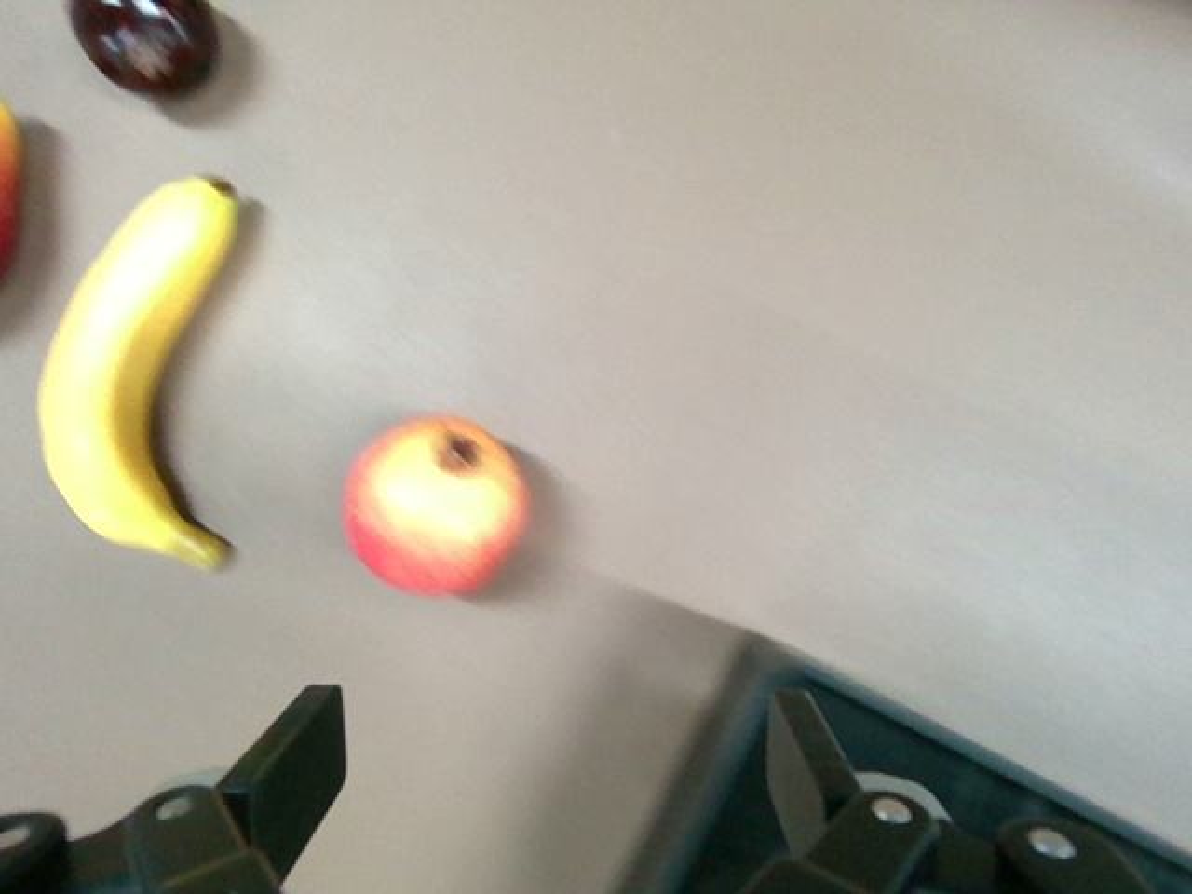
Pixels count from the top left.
### Suppose wrapping paper unrolled sideways across the frame reached the banana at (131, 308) first and the apple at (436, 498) second. Which edge, left or right, did it start at?
Left

### If the banana were moved to the other side of the apple, which way would it travel in the picture, right or left?
Right

### Would taping a card over the right half of the image leave the dark round fruit at (155, 47) mostly uncovered?
Yes

### Turn the image upside down: which of the dark round fruit at (155, 47) or the banana would now appear higher?
The banana

### Suppose a fan blew on the dark round fruit at (155, 47) from the side that faces away from the centre of the picture. Which way would it get pushed, left or right?
Right

